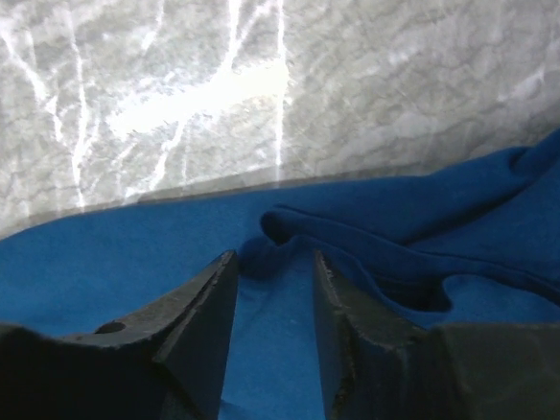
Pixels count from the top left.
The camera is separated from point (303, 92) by 15.8 cm.
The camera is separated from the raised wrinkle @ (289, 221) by 15.3 cm.
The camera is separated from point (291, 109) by 16.2 cm.
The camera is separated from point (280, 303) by 16.5 cm.
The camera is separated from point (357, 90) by 15.3 cm.
